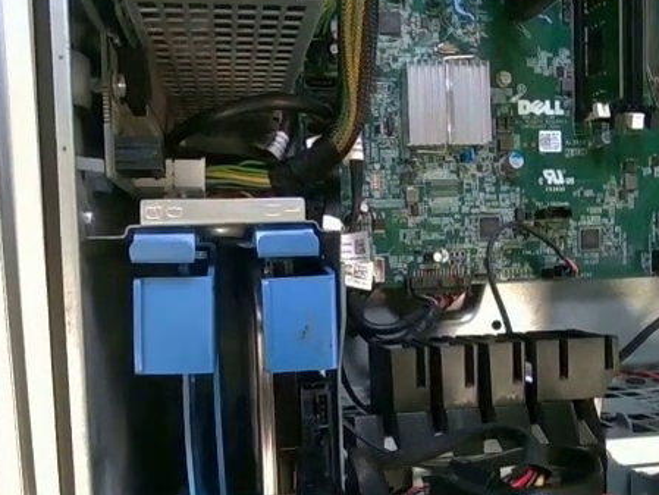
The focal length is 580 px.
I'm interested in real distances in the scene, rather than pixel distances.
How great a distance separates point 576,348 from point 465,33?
175 mm

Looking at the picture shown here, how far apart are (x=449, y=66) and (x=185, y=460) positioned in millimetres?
232

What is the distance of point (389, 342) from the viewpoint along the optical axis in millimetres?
246

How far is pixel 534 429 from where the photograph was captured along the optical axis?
0.236 m

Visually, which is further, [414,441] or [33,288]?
[33,288]

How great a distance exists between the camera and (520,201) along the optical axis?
1.055 ft

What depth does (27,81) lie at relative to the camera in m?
0.300

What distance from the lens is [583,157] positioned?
1.079ft

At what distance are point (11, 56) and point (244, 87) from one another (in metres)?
0.158

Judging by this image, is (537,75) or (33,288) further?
(537,75)

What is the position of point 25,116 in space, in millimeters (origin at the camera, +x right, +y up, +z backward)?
(-160, 69, -299)

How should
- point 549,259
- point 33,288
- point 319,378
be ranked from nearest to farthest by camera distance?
point 319,378, point 33,288, point 549,259

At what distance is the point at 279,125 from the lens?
301 millimetres

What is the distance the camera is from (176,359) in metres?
0.153

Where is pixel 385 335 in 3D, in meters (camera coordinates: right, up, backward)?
(0.028, -0.045, -0.293)

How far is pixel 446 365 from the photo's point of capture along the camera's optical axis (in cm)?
23.3

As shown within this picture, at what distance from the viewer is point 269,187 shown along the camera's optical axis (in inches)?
9.02

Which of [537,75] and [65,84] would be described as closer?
[65,84]

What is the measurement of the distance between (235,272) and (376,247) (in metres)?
0.140

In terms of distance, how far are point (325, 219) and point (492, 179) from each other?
0.118 meters

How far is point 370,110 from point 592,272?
152 millimetres

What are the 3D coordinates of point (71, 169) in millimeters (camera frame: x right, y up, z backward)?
(-62, 19, -137)

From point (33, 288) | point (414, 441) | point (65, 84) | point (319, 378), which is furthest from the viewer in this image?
point (33, 288)
